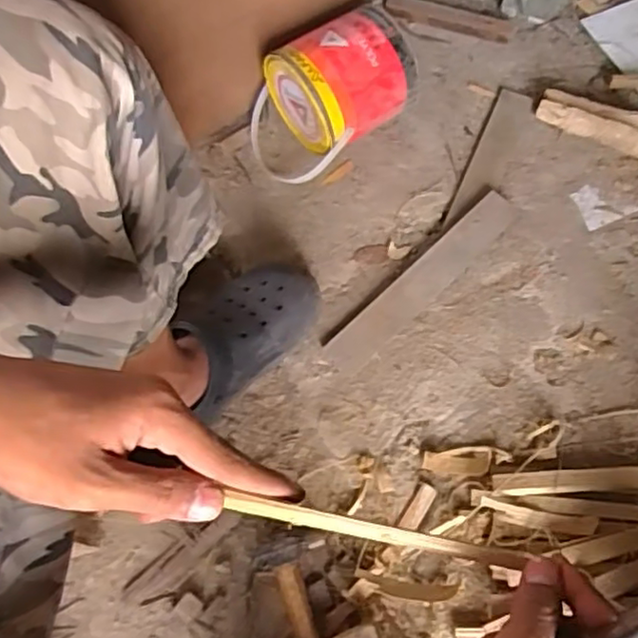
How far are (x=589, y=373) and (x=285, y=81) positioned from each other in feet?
1.814

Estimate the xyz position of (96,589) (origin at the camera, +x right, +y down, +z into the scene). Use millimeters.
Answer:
(-230, 292, 767)

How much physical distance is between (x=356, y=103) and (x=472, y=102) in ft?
0.769

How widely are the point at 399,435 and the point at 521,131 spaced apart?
0.498m

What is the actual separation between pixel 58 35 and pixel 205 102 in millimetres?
536

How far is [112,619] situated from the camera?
2.476 ft

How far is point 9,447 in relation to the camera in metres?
0.305

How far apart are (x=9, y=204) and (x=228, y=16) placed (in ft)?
1.869

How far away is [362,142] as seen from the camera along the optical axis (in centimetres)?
91.8

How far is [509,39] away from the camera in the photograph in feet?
3.255

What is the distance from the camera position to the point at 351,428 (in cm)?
77.2

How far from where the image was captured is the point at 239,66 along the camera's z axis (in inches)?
35.34

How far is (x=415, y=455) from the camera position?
751mm

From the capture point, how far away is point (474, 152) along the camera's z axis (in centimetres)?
90.9

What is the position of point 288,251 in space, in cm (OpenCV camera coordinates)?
(-2.9, -9.3, 85.4)

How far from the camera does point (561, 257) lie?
838mm

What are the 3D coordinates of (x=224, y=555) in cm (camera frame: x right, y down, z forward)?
(-9.4, 26.4, 76.3)

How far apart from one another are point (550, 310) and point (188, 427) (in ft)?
2.024
